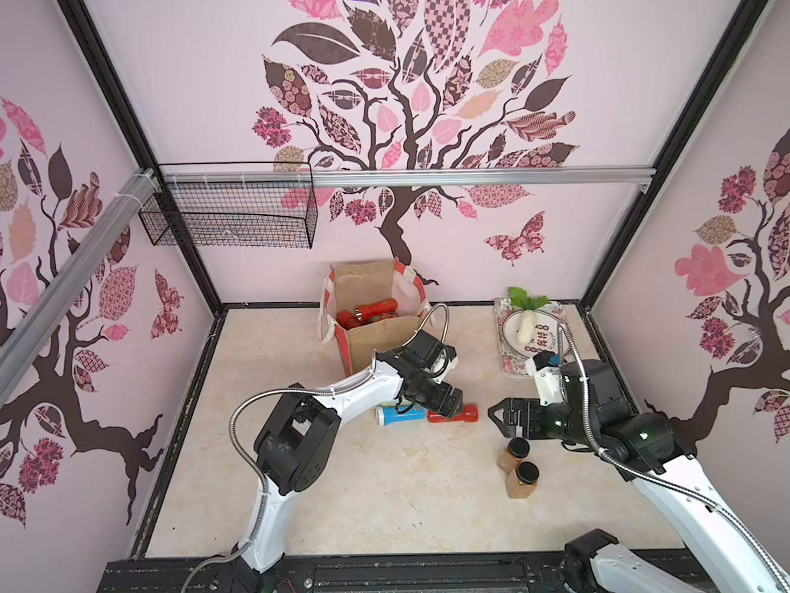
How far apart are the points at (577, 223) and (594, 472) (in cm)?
66.2
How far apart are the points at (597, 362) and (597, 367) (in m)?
0.027
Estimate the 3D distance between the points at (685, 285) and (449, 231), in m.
0.577
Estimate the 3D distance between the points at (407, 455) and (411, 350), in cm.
29.6
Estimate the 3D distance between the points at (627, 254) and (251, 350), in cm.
110.7
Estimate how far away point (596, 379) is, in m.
0.529
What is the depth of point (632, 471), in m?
0.466
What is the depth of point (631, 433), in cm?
48.8
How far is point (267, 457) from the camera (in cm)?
55.9
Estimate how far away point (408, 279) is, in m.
1.011
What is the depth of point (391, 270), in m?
1.036
